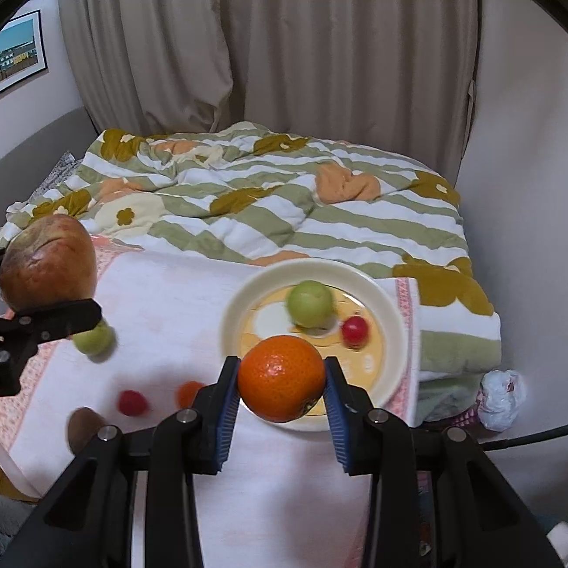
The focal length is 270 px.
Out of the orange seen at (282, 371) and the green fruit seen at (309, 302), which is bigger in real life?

the green fruit

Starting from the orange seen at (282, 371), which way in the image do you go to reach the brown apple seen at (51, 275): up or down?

up

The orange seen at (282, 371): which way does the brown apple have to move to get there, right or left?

right

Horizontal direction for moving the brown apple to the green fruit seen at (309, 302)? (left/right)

right

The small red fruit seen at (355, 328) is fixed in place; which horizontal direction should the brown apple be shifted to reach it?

right

